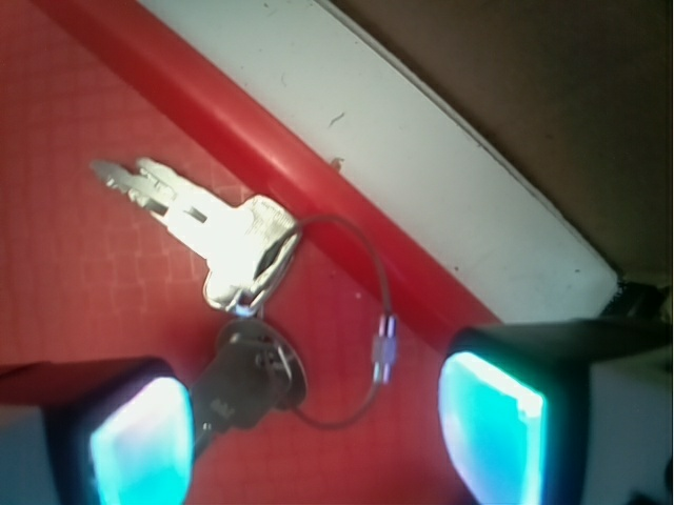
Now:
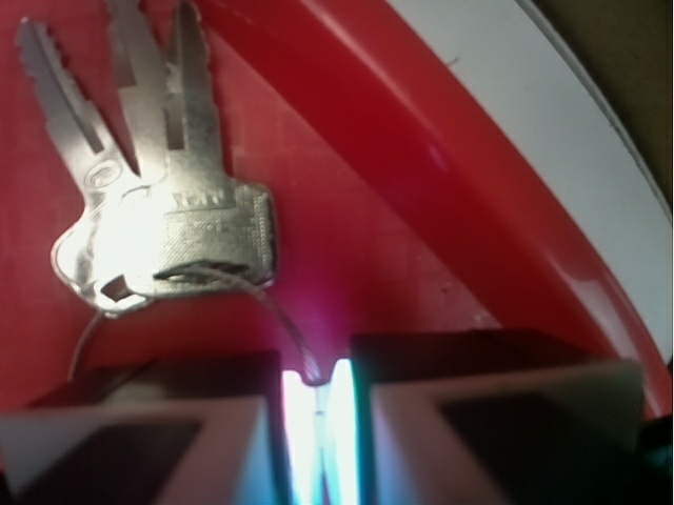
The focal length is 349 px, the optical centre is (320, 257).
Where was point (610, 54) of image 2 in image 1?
[462, 92]
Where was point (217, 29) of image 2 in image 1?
[171, 118]
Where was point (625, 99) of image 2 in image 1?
[484, 124]
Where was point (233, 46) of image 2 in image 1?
[181, 128]
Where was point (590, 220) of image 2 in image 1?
[463, 221]
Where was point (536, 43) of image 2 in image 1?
[406, 92]
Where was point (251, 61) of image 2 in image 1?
[192, 136]
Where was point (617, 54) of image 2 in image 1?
[466, 92]
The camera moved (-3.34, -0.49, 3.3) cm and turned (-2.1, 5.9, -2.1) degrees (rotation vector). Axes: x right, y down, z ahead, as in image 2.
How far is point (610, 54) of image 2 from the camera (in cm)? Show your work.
Same point in image 1: (462, 92)
Lens distortion: too large to triangulate
Estimated depth ≈ 7.2 cm
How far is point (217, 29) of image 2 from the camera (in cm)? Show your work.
Same point in image 1: (171, 118)
Lens distortion: too large to triangulate
Estimated depth ≈ 6.0 cm
